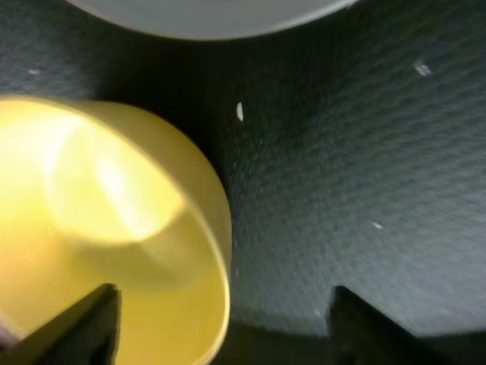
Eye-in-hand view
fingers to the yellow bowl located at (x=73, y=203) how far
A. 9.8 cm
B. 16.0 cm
A
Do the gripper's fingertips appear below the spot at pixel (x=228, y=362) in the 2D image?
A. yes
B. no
B
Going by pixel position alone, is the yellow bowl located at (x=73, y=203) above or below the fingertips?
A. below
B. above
B
